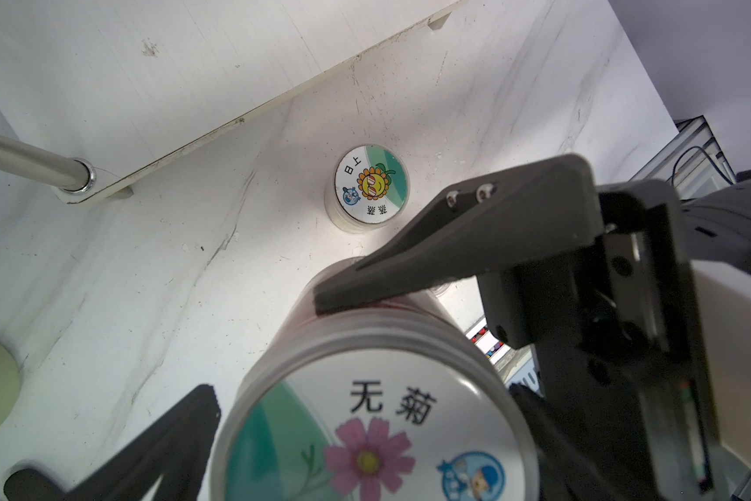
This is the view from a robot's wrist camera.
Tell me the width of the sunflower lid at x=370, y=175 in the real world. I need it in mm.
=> ~76mm
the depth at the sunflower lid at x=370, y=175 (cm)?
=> ~30.1cm
